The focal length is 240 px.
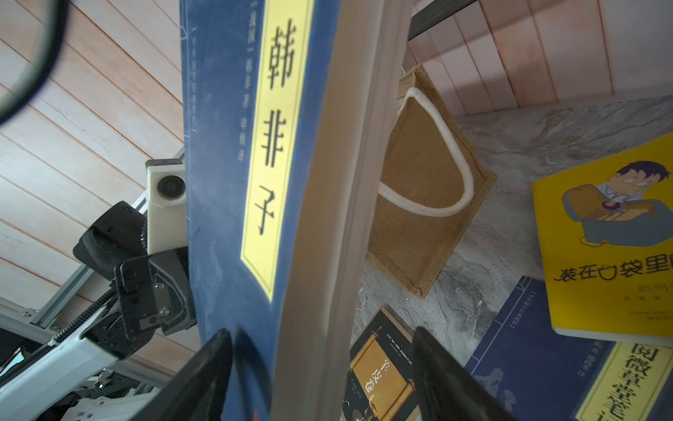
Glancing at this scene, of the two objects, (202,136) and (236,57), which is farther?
(202,136)

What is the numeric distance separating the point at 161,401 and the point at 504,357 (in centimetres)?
34.3

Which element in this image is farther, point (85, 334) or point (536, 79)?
point (536, 79)

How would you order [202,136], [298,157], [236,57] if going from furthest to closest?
1. [202,136]
2. [236,57]
3. [298,157]

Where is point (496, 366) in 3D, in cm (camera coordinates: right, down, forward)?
(19.8, 16.9, 26.8)

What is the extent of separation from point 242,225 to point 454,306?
14.34 inches

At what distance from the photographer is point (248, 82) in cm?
8.4

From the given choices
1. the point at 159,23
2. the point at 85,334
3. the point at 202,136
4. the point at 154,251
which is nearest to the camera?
the point at 202,136

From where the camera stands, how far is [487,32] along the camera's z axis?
0.456 metres

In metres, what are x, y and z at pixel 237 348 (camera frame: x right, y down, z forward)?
(-0.033, 0.051, 0.091)

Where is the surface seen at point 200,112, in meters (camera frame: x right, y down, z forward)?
(-0.067, -0.048, 0.127)

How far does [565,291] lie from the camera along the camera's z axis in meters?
0.262

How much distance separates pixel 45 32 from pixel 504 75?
0.912 metres

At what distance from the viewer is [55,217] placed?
0.512 meters

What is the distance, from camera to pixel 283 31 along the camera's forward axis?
0.066m

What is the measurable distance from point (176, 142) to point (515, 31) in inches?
28.61

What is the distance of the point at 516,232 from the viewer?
1.135 feet

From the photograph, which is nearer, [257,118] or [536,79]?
[257,118]

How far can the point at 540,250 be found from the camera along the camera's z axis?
301mm

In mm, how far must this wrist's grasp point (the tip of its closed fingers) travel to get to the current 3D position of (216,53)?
126

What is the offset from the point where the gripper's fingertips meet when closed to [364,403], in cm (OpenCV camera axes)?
(6.0, 22.1, 25.5)

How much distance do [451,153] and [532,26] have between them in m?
0.303

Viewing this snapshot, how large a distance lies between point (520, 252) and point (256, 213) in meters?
0.389

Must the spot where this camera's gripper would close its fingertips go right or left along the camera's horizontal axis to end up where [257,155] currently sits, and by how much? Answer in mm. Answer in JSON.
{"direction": "left", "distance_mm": 23}

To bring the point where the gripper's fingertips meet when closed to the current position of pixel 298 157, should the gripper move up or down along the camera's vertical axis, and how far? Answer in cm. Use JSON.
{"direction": "up", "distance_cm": 6.3}

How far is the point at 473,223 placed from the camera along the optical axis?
0.401 metres

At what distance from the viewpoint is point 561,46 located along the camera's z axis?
1.289 ft
